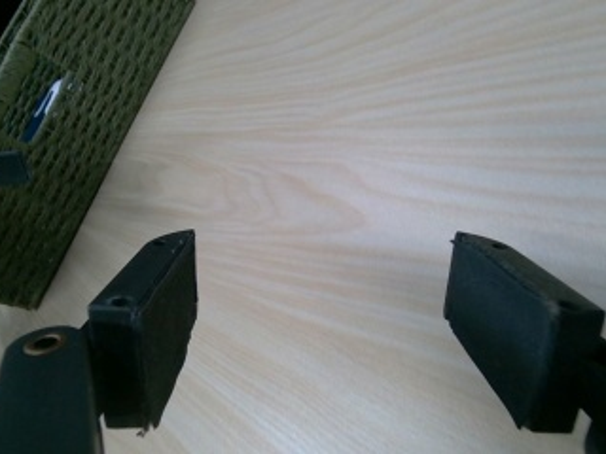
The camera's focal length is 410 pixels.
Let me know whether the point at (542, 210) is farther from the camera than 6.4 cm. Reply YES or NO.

YES

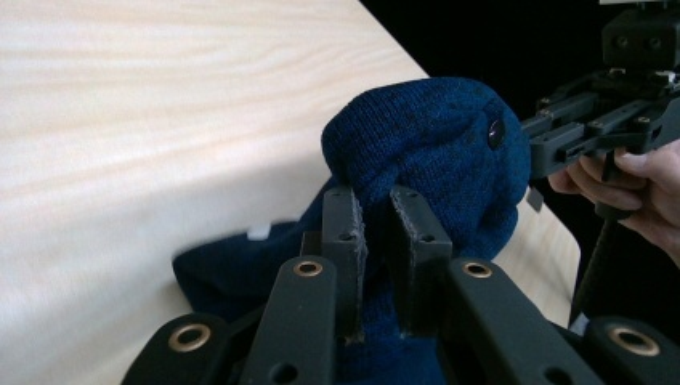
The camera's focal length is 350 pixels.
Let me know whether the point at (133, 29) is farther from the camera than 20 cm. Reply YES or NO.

YES

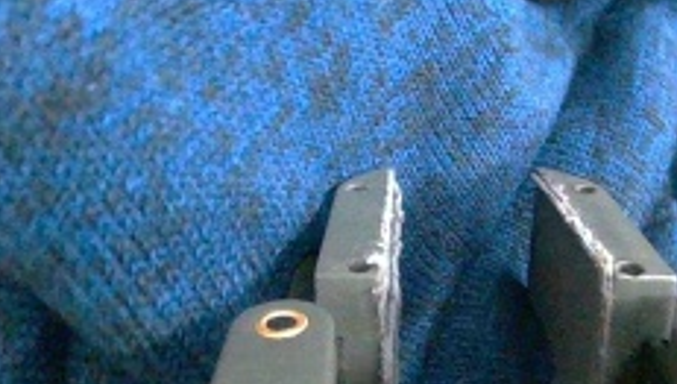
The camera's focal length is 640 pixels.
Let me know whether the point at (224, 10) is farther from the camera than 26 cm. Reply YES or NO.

NO

